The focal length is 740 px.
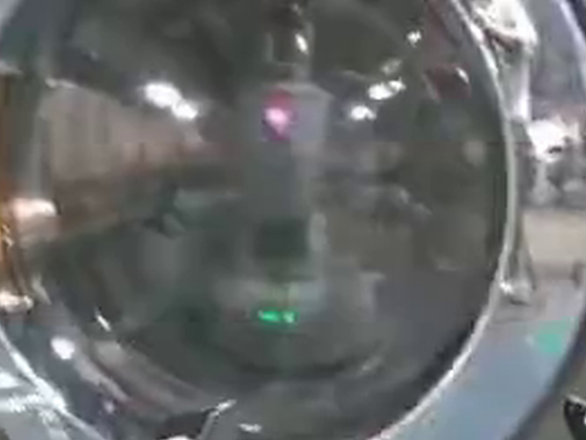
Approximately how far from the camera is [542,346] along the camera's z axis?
0.455 metres

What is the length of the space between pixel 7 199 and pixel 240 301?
0.653ft

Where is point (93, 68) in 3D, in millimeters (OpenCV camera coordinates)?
(-154, -118, 595)

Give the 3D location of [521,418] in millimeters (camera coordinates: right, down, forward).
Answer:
(149, 129, 461)

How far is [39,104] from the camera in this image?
598 millimetres

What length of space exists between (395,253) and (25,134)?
0.304 m

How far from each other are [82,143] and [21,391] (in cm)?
19.7

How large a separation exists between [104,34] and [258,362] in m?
0.279

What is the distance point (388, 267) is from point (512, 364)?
119 millimetres

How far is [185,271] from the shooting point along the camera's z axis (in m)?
0.605

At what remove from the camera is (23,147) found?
1.974 ft

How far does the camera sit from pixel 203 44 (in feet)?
1.884

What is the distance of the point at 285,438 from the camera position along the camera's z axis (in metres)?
0.532

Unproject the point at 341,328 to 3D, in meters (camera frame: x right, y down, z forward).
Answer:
(0.038, 0.082, 0.555)

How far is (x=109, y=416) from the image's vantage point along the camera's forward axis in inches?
22.44

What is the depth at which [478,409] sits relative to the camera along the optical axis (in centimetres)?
47.0

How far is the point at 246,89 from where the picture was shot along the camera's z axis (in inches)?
22.53

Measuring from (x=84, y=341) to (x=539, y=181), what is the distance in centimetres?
37.9
